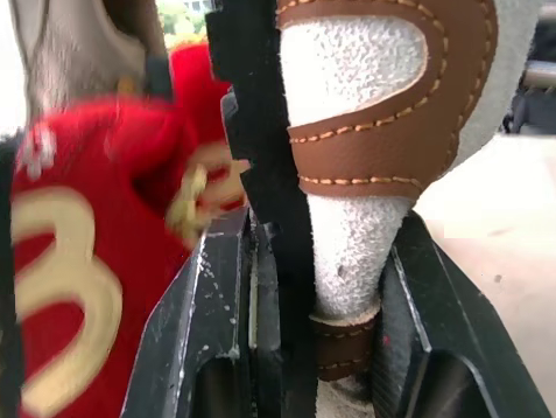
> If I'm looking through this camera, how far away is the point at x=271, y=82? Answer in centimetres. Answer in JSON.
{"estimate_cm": 6}
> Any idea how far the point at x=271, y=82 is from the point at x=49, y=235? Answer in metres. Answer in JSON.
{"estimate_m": 0.09}
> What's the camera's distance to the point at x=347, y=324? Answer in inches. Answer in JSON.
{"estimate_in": 3}
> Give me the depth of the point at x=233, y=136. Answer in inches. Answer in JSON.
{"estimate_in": 3}
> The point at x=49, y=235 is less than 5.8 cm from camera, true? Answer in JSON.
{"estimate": false}
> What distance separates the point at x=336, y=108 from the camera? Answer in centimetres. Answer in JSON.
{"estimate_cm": 6}
